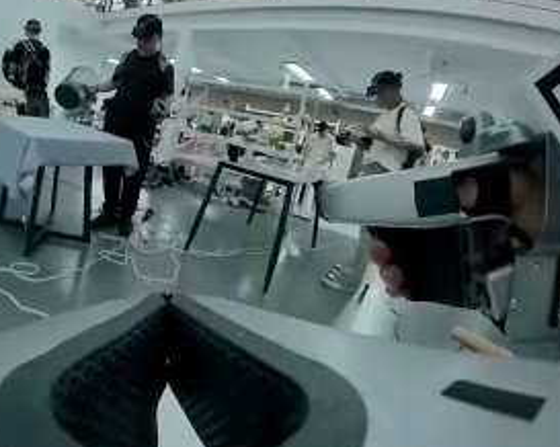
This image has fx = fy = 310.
**which one closer to camera, the spot at <25, 279> or the spot at <152, 242>?**
spot at <25, 279>

**From the camera, how far is the spot at <81, 242>? In feet, please. Digits only.**
6.3

**How far is the spot at <25, 279> away from the spot at <81, 242>? In feet, please. Digits only.**
2.0

**Distance of the spot at <308, 218> from the lens? In feet, please. Digits only.**
14.8

**Distance of the spot at <191, 21> from the lens? In feet, please. Digits only.**
14.1

**how much deeper in the frame is the spot at <99, 210> than the spot at <152, 80>
In feet, please. Digits only.**
1.9

